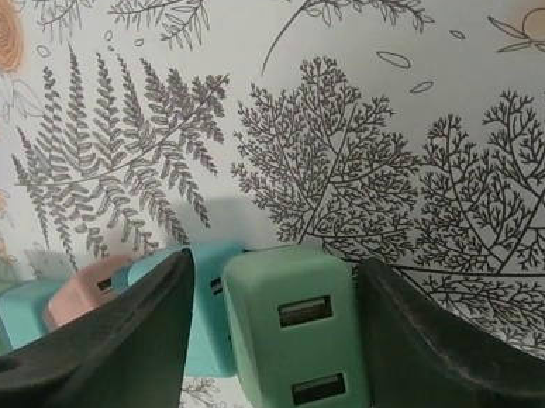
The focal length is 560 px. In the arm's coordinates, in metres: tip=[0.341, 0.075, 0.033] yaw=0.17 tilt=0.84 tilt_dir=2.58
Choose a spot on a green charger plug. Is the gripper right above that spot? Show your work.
Green charger plug: pixel (293, 359)
Going straight down, the gripper lands at: (275, 267)
Offset right in the picture ≈ 0.019 m
Offset up in the picture ≈ -0.012 m
Picture right, in the arm's axes = (cos(yaw), sin(yaw)) = (cos(0.17), sin(0.17)) = (0.986, 0.169)
Picture up, in the arm's axes = (-sin(yaw), cos(yaw)) = (-0.169, 0.986)
Move = offset right · picture right + offset up · picture up = 0.019 · (0.986, 0.169) + (-0.012) · (-0.169, 0.986) = (0.021, -0.009) m
New position = tip + move = (0.341, 0.075) + (0.021, -0.009) = (0.362, 0.066) m
Distance to move = √(0.021² + (-0.009)²) = 0.023 m
Lined up (within 0.02 m)? 0.023 ≥ 0.02, so no
